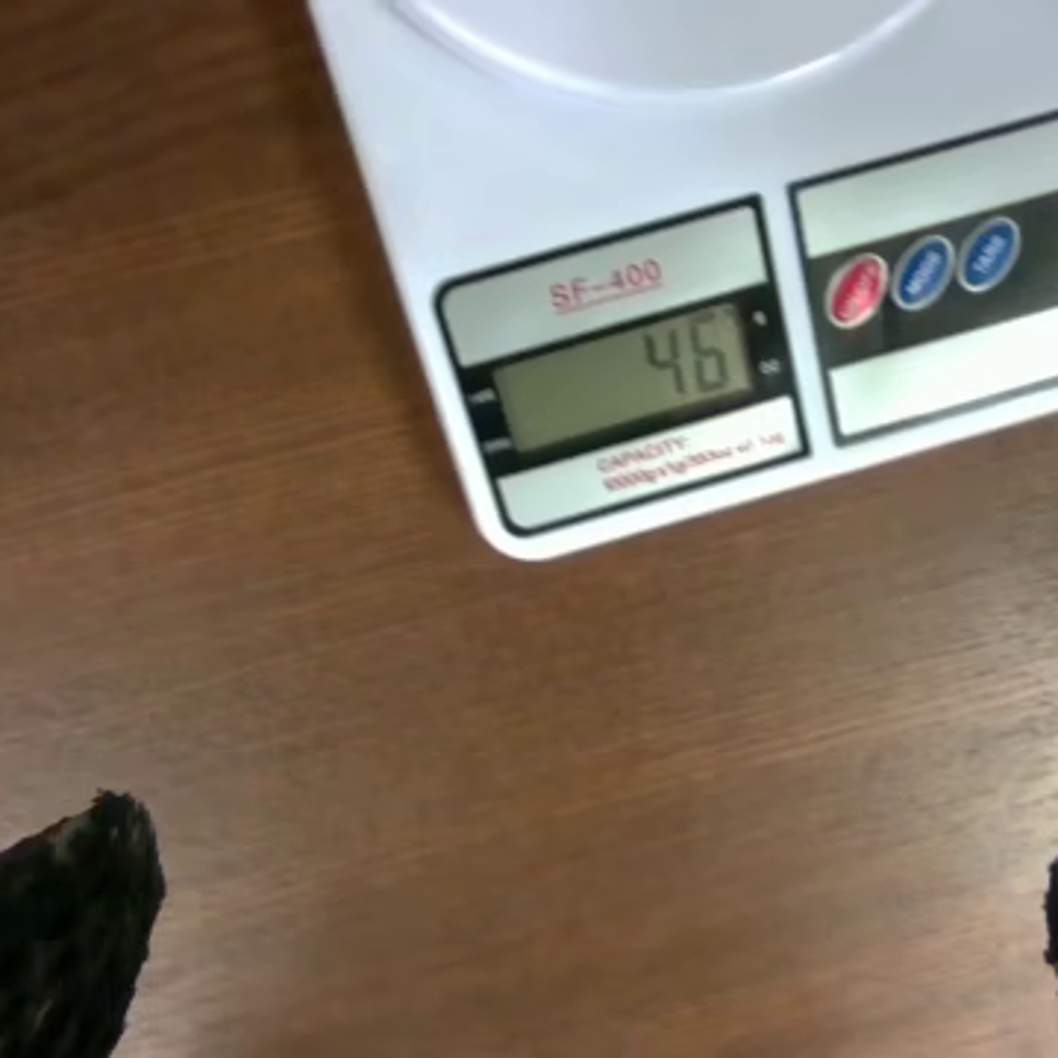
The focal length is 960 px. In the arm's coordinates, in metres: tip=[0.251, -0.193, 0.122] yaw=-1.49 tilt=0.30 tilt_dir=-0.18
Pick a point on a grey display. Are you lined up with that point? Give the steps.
Grey display: pixel (668, 365)
Where the gripper would land: (574, 580)
Error right in the picture ≈ 0.019 m
Error up in the picture ≈ 0.050 m
Picture right, in the arm's axes = (cos(yaw), sin(yaw)) = (cos(-1.49), sin(-1.49)) = (0.081, -0.997)
Picture up, in the arm's axes = (-sin(yaw), cos(yaw)) = (0.997, 0.081)
Move = error right × picture right + error up × picture up = 0.019 × (0.081, -0.997) + 0.050 × (0.997, 0.081) = (0.051, -0.015) m
Goal = tip + move = (0.251, -0.193) + (0.051, -0.015) = (0.302, -0.208) m
Distance to move = √(0.051² + (-0.015)²) = 0.053 m
Lined up (within 0.02 m)? 0.053 ≥ 0.02, so no
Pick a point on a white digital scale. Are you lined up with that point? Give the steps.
White digital scale: pixel (759, 221)
Where the gripper would land: (574, 580)
Error right in the picture ≈ 0.036 m
Error up in the picture ≈ 0.078 m
Picture right, in the arm's axes = (cos(yaw), sin(yaw)) = (cos(-1.49), sin(-1.49)) = (0.081, -0.997)
Picture up, in the arm's axes = (-sin(yaw), cos(yaw)) = (0.997, 0.081)
Move = error right × picture right + error up × picture up = 0.036 × (0.081, -0.997) + 0.078 × (0.997, 0.081) = (0.081, -0.030) m
Goal = tip + move = (0.251, -0.193) + (0.081, -0.030) = (0.332, -0.223) m
Distance to move = √(0.081² + (-0.030)²) = 0.086 m
Lined up (within 0.02 m)? 0.086 ≥ 0.02, so no
